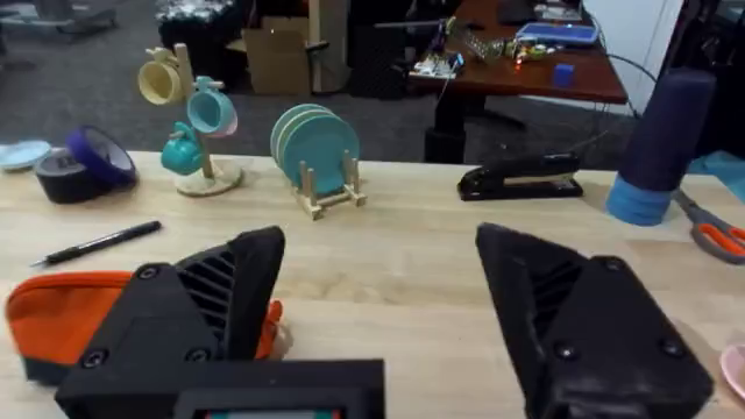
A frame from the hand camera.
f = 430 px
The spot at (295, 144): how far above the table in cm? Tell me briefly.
Its height is 9.2 cm.
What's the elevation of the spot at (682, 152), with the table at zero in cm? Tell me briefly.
It's 10.9 cm up.
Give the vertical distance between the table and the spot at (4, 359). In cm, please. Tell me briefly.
Its height is 0.0 cm.
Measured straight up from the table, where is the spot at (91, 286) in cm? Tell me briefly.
Its height is 9.2 cm.
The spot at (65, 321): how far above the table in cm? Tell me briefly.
It's 6.5 cm up.
